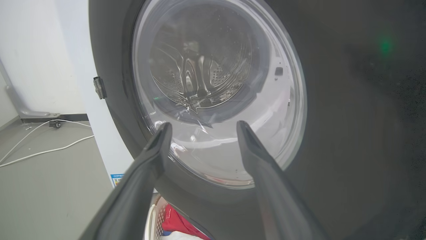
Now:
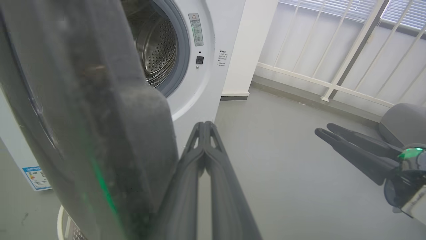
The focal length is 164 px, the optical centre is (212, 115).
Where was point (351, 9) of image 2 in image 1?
out of view
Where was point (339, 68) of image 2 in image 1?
out of view
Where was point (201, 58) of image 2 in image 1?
[283, 69]
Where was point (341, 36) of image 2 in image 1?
out of view
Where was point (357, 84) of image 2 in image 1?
out of view
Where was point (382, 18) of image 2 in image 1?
out of view
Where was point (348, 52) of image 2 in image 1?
out of view
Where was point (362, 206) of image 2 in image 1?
out of view
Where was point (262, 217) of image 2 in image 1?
out of view
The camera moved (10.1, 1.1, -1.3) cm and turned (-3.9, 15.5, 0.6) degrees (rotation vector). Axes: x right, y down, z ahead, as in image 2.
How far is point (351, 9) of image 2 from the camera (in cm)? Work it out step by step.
Match in image 1: out of view, so can't triangulate
Depth ≈ 137.0 cm
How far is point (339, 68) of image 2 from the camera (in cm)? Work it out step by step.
Match in image 1: out of view, so can't triangulate
Depth ≈ 160.6 cm
